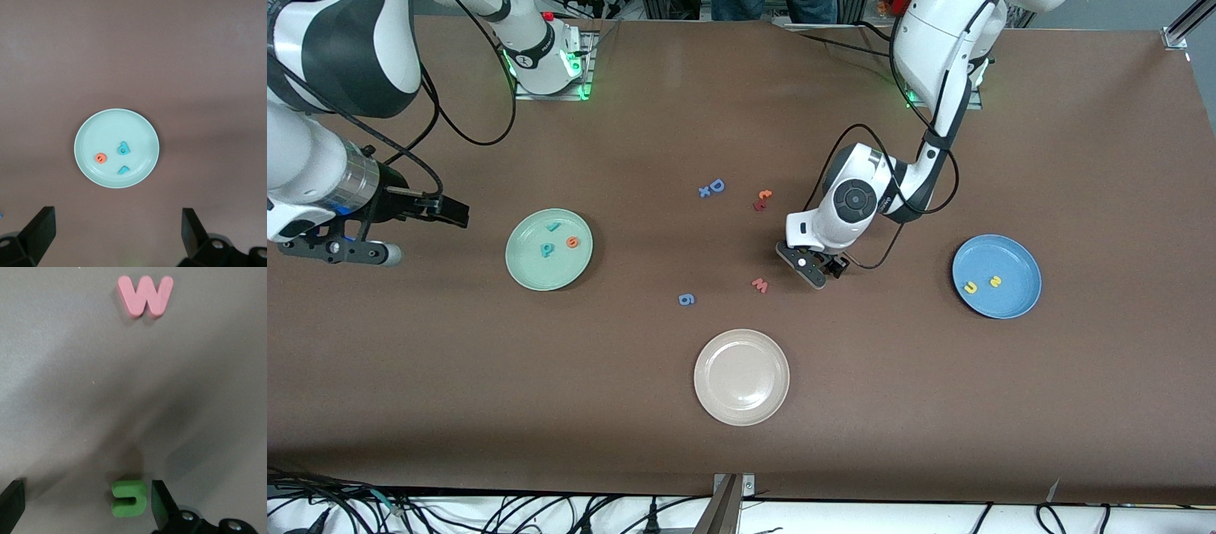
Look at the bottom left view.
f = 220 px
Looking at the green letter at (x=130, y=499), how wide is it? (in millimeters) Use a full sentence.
The physical width of the green letter at (x=130, y=499) comes out to 23 mm.

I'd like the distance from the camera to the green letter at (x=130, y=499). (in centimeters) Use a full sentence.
Measured from the camera, the green letter at (x=130, y=499) is 15.5 cm away.

